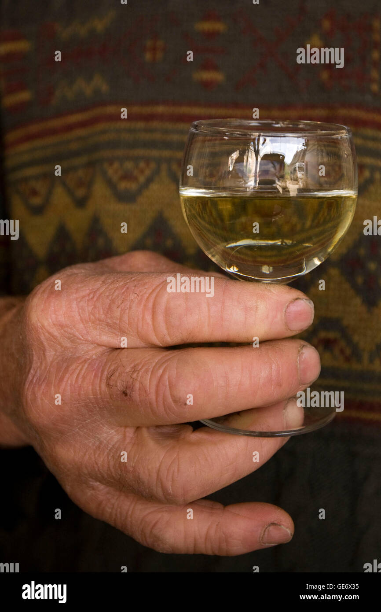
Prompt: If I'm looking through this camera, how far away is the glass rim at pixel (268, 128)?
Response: The depth is 0.365 metres.

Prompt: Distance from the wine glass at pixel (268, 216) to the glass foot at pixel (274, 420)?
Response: I'd say 0.088 metres.

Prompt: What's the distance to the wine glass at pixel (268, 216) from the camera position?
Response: The wine glass at pixel (268, 216) sits about 0.343 metres away.

